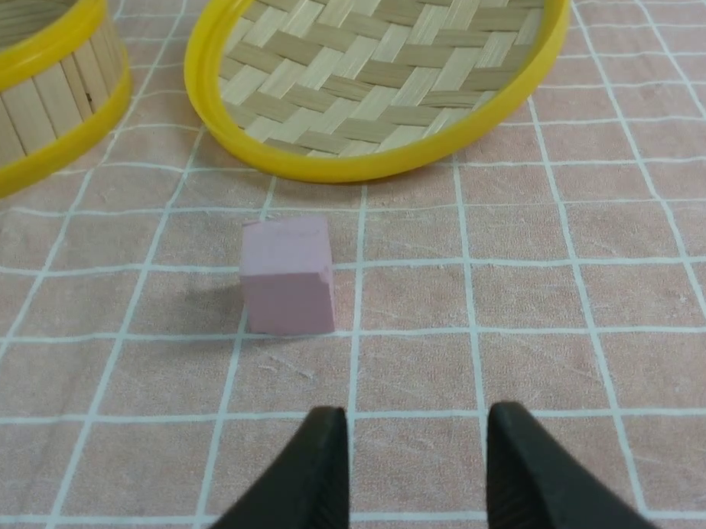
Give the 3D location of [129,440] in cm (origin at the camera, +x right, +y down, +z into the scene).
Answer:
(-7.7, 6.1, 24.2)

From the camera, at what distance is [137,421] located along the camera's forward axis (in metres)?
0.248

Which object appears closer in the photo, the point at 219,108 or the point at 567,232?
the point at 567,232

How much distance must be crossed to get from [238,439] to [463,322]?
0.095m

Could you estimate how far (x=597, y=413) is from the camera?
0.234 m

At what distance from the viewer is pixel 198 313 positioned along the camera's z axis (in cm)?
28.4

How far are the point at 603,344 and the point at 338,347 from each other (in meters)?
0.100

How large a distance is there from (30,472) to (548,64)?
276 mm

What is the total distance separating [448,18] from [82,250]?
9.12 inches

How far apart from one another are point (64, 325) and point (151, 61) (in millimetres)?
230

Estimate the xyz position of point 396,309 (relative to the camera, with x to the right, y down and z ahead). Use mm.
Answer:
(18, 18, 278)

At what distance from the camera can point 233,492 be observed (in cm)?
22.4

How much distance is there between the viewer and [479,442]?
23.0 centimetres

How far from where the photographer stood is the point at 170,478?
0.230 meters

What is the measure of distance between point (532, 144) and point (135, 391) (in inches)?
8.89

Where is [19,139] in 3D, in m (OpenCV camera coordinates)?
(-0.161, -0.061, 0.348)

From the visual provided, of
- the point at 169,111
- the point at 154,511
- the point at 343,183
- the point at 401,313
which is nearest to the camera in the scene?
the point at 154,511

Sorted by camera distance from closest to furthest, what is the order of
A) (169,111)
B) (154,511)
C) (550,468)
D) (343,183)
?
(550,468)
(154,511)
(343,183)
(169,111)

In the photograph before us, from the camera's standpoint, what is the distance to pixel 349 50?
16.05 inches

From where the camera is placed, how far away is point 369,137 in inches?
13.95

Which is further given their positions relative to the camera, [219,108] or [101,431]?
[219,108]

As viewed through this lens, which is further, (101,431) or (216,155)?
(216,155)

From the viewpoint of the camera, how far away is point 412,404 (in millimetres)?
244
